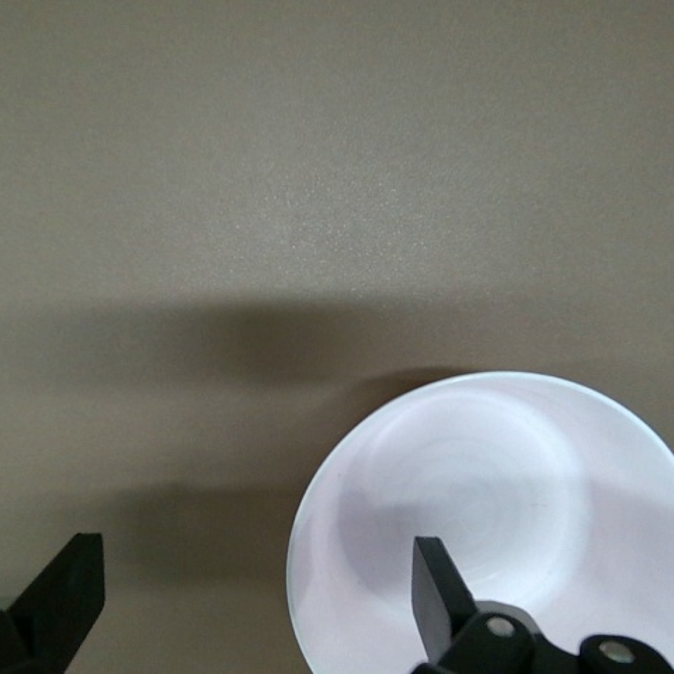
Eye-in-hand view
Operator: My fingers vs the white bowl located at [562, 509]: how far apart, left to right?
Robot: For the white bowl located at [562, 509]: 10.8 cm to the right.
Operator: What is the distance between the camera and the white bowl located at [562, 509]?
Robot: 19.8 cm, roughly.
